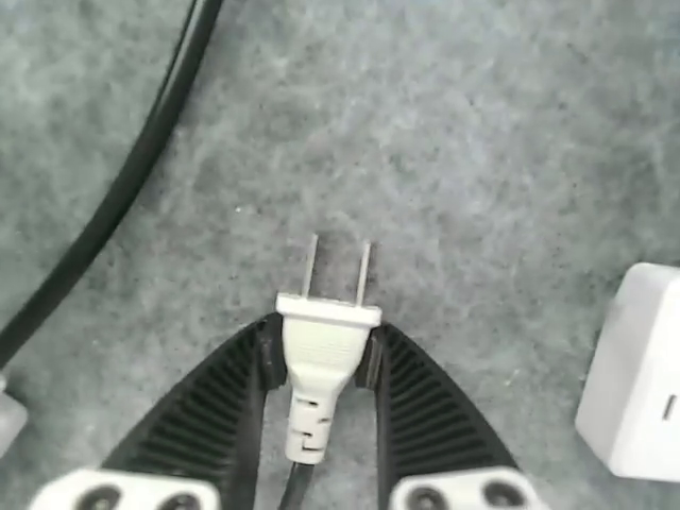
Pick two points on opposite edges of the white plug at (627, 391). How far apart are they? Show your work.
Actual size ≈ 4.7 cm
Opposite edges: (627, 273), (627, 476)
Size in pixels = 476 - 273 = 203 px
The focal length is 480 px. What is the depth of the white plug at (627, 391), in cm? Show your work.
Distance = focal length * actual size / size in pixels = 480 * 4.7 / 203 = 11.1 cm
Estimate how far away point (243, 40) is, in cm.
9.5
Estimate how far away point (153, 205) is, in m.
0.103
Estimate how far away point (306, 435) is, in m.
0.114
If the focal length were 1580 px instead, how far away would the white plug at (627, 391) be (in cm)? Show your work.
Distance = focal length * actual size / size in pixels = 1580 * 4.7 / 203 = 36.6 cm
